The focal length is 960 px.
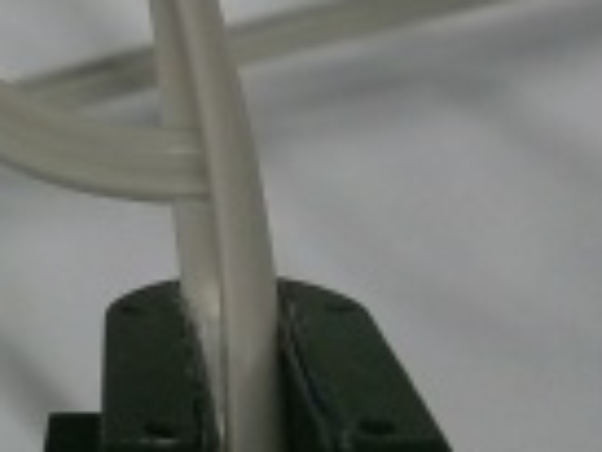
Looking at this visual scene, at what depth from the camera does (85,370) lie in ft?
0.606

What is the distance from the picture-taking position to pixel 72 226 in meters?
0.202

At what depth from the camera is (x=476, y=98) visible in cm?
22.0

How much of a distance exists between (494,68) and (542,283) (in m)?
0.055

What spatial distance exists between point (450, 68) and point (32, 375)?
0.377 ft

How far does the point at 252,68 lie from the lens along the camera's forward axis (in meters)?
0.225

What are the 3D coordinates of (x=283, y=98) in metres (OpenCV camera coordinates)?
(-0.005, -0.028, 0.220)

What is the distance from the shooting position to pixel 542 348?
18.9 centimetres

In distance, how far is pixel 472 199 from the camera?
0.206 meters

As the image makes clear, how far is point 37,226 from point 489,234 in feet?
0.310

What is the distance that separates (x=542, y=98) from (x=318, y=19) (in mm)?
51

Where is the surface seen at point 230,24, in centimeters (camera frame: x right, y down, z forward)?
(-1.8, -4.8, 23.2)

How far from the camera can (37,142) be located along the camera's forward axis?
104mm

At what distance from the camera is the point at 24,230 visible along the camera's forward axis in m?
0.201

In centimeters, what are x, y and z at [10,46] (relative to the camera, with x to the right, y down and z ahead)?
(-7.1, -4.4, 22.9)

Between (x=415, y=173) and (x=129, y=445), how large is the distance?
146 millimetres

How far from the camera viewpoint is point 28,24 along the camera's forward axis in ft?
0.764
